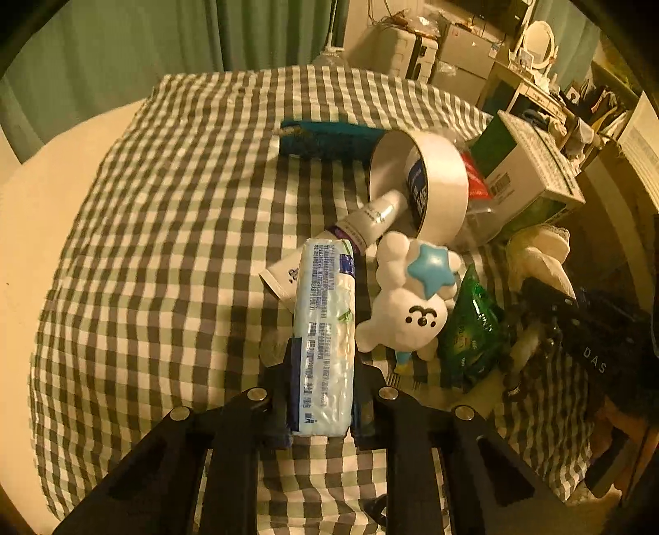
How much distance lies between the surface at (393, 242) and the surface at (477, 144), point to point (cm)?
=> 13.5 cm
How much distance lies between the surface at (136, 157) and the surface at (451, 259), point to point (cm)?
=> 28.9 cm
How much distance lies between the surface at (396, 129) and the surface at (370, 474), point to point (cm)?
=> 20.6 cm
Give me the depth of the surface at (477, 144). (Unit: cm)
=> 15.7 cm
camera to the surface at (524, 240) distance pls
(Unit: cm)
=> 15.7 cm
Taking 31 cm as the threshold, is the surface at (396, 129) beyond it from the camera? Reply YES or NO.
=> NO
